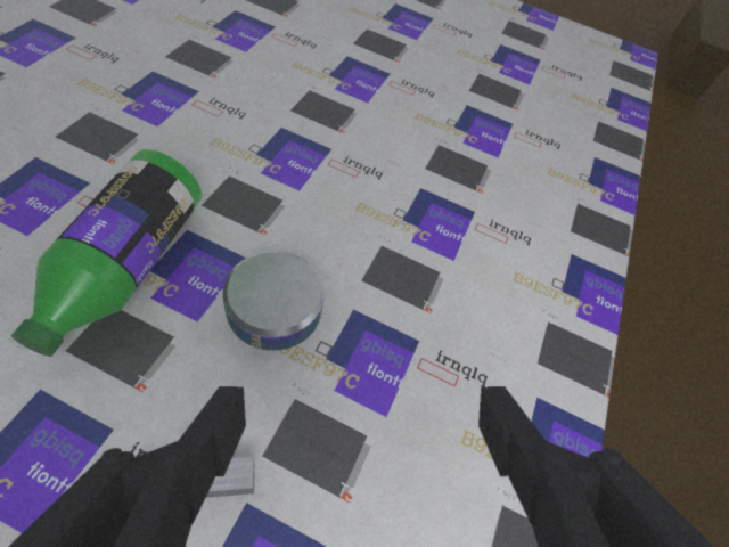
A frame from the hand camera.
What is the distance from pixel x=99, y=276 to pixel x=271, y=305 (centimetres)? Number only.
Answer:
12.9
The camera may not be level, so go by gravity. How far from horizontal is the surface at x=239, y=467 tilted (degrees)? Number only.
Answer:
0
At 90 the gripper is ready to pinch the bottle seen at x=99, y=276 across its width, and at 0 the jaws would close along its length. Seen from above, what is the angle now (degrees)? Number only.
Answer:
72
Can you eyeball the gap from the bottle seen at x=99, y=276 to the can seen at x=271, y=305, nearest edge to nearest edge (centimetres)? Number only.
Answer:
6.3
